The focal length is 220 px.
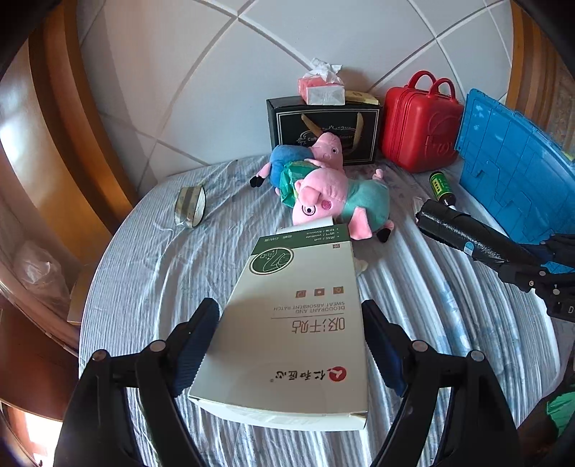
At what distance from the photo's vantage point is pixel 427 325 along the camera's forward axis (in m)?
0.287

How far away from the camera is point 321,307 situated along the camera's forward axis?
0.334ft

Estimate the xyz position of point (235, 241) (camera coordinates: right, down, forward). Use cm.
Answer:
(-10.0, -0.3, 42.5)

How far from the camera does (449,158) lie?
515 millimetres

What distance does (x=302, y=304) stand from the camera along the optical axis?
10.6 centimetres

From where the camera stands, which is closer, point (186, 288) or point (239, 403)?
point (239, 403)

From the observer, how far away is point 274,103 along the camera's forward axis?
1.484 feet

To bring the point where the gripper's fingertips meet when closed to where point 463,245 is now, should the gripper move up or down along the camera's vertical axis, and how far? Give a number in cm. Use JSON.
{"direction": "up", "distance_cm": 3.3}

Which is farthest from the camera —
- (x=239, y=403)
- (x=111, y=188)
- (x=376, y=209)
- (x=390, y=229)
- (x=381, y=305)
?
(x=111, y=188)

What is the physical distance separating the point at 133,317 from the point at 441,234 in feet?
1.610

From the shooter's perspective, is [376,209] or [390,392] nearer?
[390,392]

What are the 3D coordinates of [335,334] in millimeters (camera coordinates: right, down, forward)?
(21, 39, 87)

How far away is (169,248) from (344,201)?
0.361 meters

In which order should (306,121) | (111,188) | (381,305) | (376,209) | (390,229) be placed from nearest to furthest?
(381,305) → (376,209) → (390,229) → (306,121) → (111,188)

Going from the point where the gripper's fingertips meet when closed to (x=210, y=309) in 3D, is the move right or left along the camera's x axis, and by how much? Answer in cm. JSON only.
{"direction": "left", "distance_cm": 3.9}

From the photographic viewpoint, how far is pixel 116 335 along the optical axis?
0.302 metres

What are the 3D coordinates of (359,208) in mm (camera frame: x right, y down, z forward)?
(122, -58, 355)

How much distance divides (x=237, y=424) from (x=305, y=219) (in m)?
0.347

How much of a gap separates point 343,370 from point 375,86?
2.332ft

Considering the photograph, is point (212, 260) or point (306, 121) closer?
point (212, 260)

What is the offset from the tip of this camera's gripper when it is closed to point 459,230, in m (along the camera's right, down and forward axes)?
(0.162, -0.047, 0.031)

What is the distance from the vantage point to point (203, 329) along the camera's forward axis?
93mm

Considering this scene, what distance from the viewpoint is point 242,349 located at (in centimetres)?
9.1

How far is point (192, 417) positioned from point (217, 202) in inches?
17.66

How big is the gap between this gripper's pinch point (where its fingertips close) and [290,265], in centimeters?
2.2

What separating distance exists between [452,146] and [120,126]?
1.008m

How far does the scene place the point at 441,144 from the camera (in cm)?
45.9
